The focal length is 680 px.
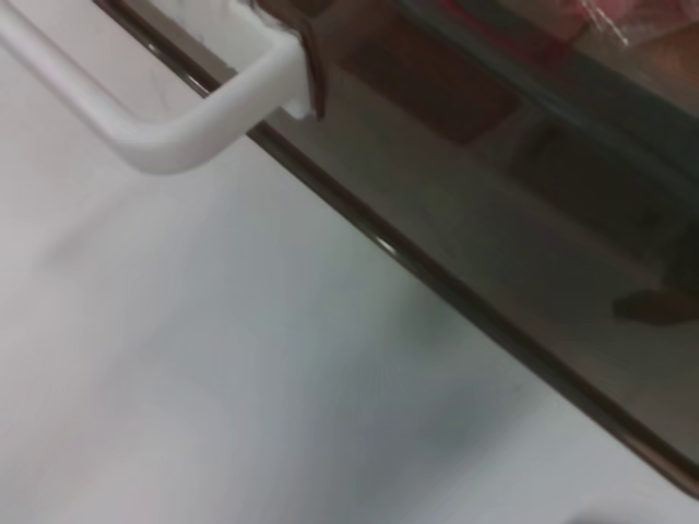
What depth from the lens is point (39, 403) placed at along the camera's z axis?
337mm

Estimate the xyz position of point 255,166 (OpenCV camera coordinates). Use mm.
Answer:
(-42, -48, 366)

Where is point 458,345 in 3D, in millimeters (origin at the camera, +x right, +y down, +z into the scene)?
(64, 45, 343)

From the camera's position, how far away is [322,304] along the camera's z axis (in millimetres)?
347

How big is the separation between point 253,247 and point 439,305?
0.101 meters

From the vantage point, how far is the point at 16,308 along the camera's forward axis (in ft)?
1.153

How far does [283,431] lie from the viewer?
329 millimetres

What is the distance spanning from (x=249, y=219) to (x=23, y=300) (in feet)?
0.403

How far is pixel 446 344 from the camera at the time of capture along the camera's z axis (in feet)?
1.125

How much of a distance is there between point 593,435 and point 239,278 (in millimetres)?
190

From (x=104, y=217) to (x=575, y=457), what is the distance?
266mm

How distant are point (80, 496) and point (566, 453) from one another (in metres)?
0.231

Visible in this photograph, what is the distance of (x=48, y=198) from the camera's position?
1.205ft

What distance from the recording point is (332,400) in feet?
1.097

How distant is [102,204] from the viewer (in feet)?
1.195

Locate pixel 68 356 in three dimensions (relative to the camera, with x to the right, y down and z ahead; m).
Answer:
(-0.132, 0.050, 0.342)

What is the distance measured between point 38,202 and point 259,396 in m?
0.160

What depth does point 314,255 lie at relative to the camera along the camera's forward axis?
0.354 m
